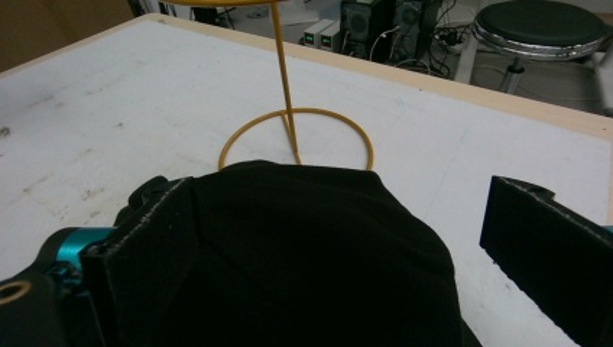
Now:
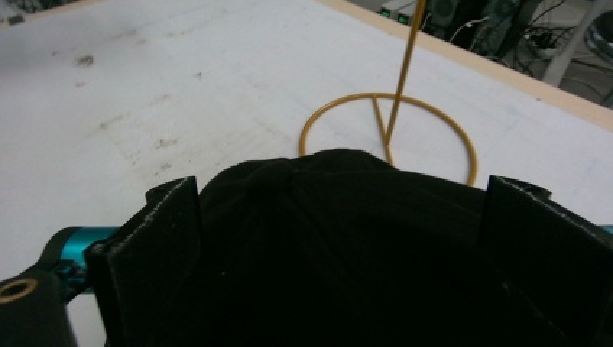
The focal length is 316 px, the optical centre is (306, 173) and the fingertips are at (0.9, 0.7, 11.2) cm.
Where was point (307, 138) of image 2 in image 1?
[225, 161]
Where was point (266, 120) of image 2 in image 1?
[187, 153]
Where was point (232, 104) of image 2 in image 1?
[154, 145]
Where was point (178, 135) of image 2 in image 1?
[104, 183]
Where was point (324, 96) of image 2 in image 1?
[238, 121]
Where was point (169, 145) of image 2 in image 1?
[97, 194]
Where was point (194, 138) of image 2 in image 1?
[120, 182]
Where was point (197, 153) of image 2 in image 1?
[124, 196]
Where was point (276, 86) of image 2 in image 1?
[194, 121]
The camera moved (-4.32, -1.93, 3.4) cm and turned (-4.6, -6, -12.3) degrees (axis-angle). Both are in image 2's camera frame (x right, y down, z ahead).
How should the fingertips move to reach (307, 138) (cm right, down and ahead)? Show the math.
In image 1: (225, 161)
Lens distortion: small
Without the rotation = (225, 161) rotated by (4.6, 6, 12.3) degrees = (266, 123)
Parallax in x = 266 - 307 = -41 px
Pixels from centre = 266 - 306 = -40 px
Depth = (focal length * move right - pixels from centre * move ahead) / parallax = (316 * (-4.32) - (-40) * 3.4) / (-41) = (-1365.12 - (-136)) / (-41) = -1229.12 / (-41) = 30.0 cm
Right of the camera = (x - centre x) * depth / focal length = (307 - 306) * 30.0 / 316 = 0.1 cm
Down from the camera = (y - centre y) * depth / focal length = (138 - 173) * 30.0 / 316 = -3.3 cm
Offset = (right, down, depth) - fingertips = (0.1, -3.3, 30.0) - (0.9, 0.7, 11.2) = (-0.8, -4.0, 18.8) cm
Between the fingers? no
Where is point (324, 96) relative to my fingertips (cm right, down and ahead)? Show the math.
In image 1: (238, 121)
Lens distortion: small
Without the rotation = (238, 121) rotated by (4.6, 6, 12.3) degrees = (286, 86)
Parallax in x = 286 - 324 = -38 px
Pixels from centre = 286 - 306 = -20 px
Depth = (focal length * move right - pixels from centre * move ahead) / parallax = (316 * (-4.32) - (-20) * 3.4) / (-38) = (-1365.12 - (-68)) / (-38) = -1297.12 / (-38) = 34.1 cm
Right of the camera = (x - centre x) * depth / focal length = (324 - 306) * 34.1 / 316 = 1.9 cm
Down from the camera = (y - centre y) * depth / focal length = (96 - 173) * 34.1 / 316 = -8.3 cm
Offset = (right, down, depth) - fingertips = (1.9, -8.3, 34.1) - (0.9, 0.7, 11.2) = (1.0, -9.0, 22.9) cm
Between the fingers? no
